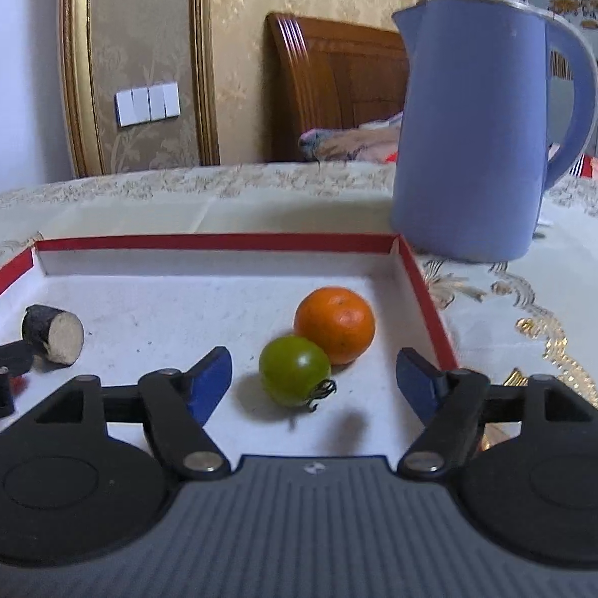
A gripper sweeps horizontally across the image from the right edge to the left edge. Which does it pass first, the blue kettle or the green fruit at pixel (x=294, y=369)?
The blue kettle

Which would be more likely to stick out past the edges of a small coaster if placed on it, the blue kettle or the green fruit at pixel (x=294, y=369)?
The blue kettle

If the green fruit at pixel (x=294, y=369) were knocked directly away from the blue kettle, would it slide toward the left or right edge of the picture?
Left

If a sensor reports each object's distance from the lens in meters, which reading would be higher, the green fruit at pixel (x=294, y=369) or the blue kettle?
The blue kettle

Suppose both were swapped for identical balls at the same spots. Which ball would appear tinier, the green fruit at pixel (x=294, y=369) or the blue kettle?
The blue kettle

Using screen coordinates where y increases downward, is the dy needed to move a cursor from the blue kettle to the green fruit at pixel (x=294, y=369) positive or negative?
Positive

